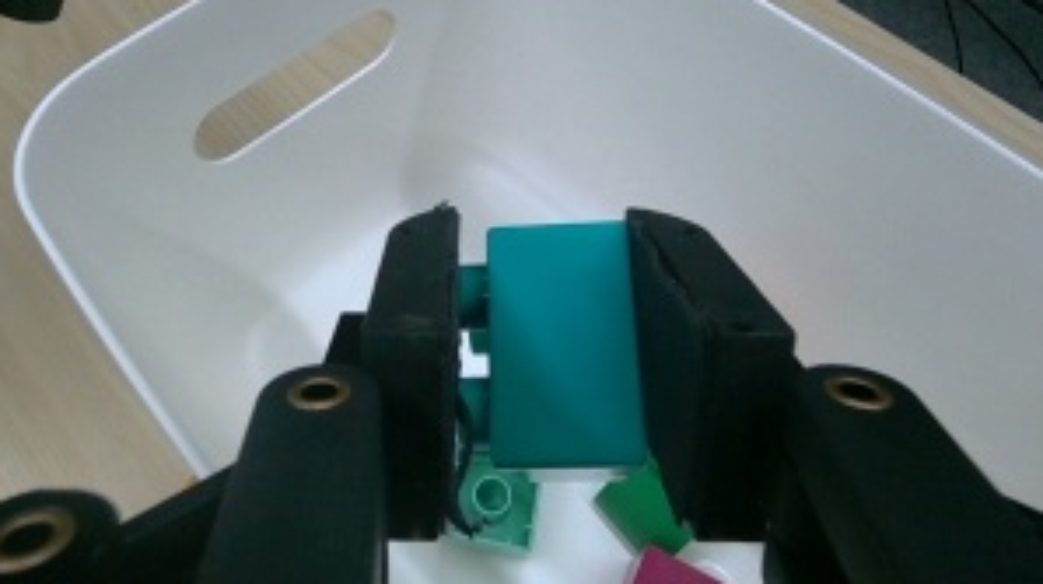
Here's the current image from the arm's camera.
Is the teal block at column 561, row 305 supposed to come closer to the camera or go farther from the camera to get to the white bin at column 586, row 85? -> Farther
Would the robot find the teal block at column 561, row 305 too wide for its fingers, which open to 0.031 meters? -> No
Starting from the teal block at column 561, row 305, which way in the image do you go to reach the white bin at column 586, row 85: up or down? -> Up
